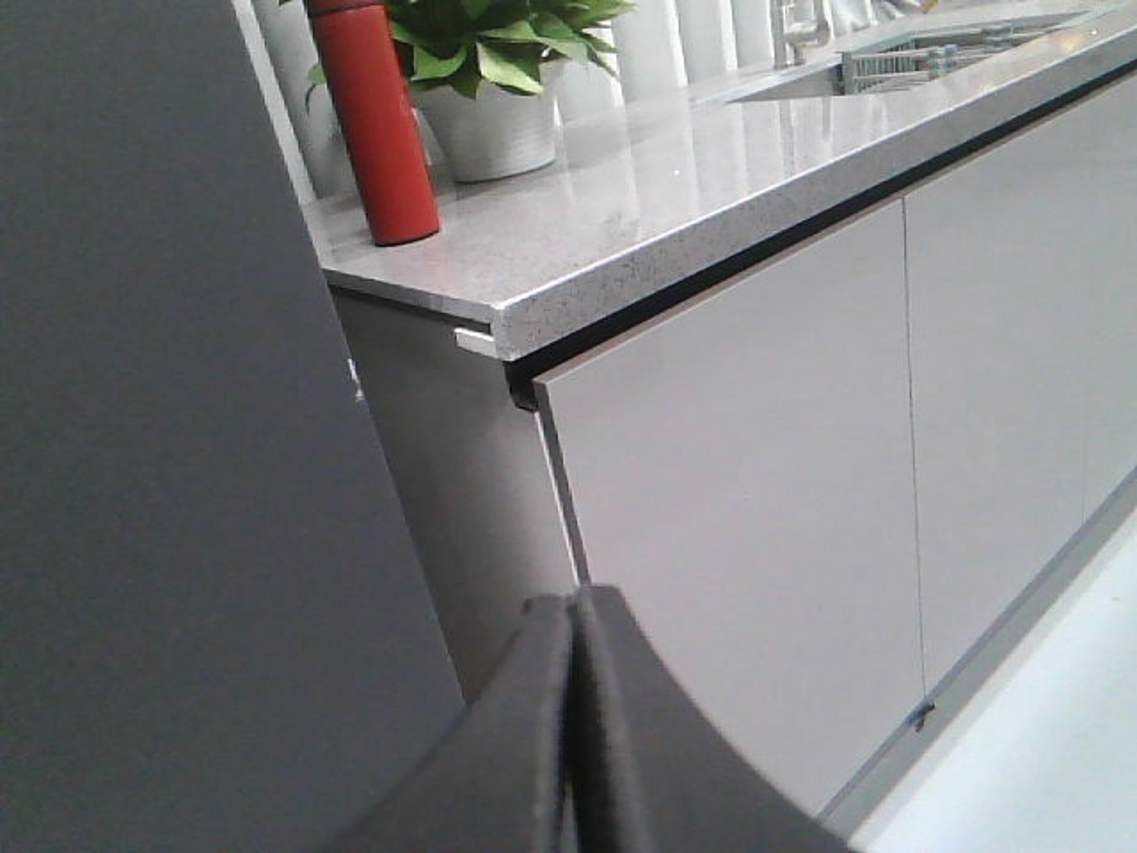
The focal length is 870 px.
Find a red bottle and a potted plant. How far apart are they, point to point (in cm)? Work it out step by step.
Red bottle: at (377, 116), depth ≈ 80.1 cm
Potted plant: at (485, 79), depth ≈ 100.1 cm
Difference across the image ≈ 13.5 cm
Depth difference = 100.1 - 80.1 = 20.0 cm
Total distance = sqrt(difference across the image^2 + depth difference^2) = sqrt(13.5^2 + 20.0^2) = 24.1 cm
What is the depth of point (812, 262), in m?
0.832
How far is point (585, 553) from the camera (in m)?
0.727
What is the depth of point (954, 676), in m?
1.303
